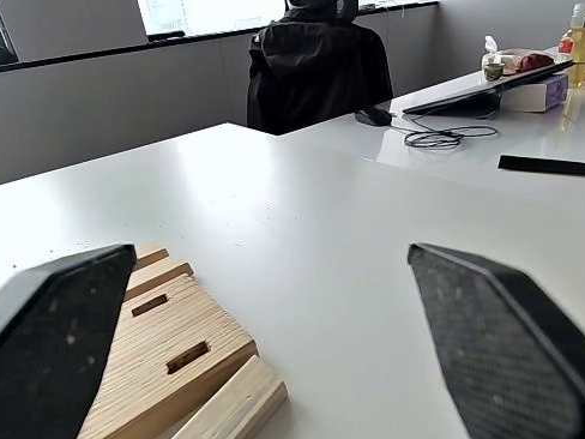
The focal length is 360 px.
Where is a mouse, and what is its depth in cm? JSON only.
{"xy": [372, 114], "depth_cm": 88.1}
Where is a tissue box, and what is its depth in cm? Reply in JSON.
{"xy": [540, 96], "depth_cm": 79.2}
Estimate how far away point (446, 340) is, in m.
0.084
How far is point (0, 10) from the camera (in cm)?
117.8
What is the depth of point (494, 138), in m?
0.712
